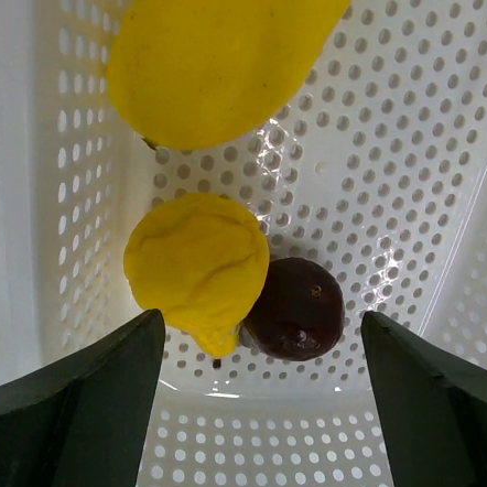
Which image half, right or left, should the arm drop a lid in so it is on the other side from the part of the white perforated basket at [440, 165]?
Left.
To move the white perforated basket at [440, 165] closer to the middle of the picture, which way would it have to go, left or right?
Left.
